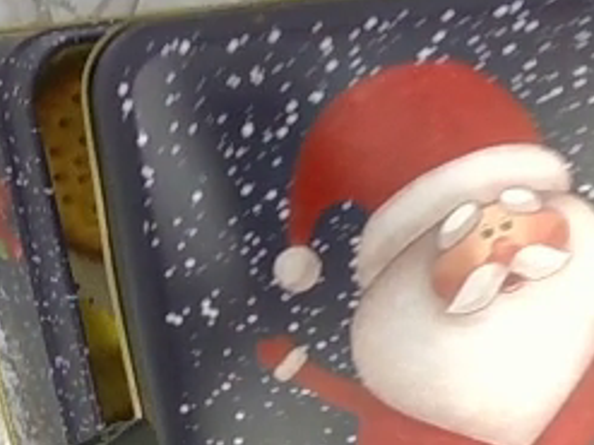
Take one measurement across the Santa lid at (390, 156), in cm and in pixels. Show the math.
Physical size ≈ 3.2 cm
Edges: (356, 85), (427, 232)
Size in pixels = √((427 - 356)² + (232 - 85)²) = 163 px
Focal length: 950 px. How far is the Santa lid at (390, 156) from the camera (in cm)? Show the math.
Distance from the camera = focal length × physical size / size in pixels = 950 × 3.2 / 163 = 18.7 cm
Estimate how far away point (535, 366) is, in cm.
21.2
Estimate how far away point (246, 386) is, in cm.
17.7
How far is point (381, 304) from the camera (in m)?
0.187
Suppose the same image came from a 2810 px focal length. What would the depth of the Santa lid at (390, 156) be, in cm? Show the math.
Distance from the camera = focal length × physical size / size in pixels = 2810 × 3.2 / 163 = 55.2 cm
